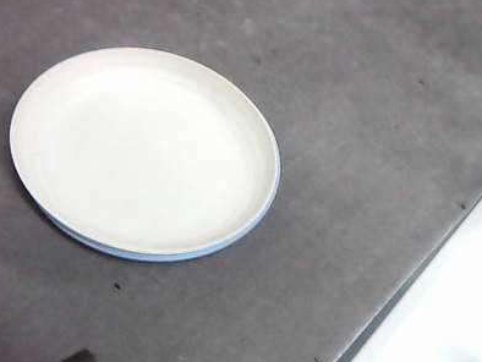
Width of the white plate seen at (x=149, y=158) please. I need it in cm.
20.7 cm
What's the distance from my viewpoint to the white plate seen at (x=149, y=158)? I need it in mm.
461 mm
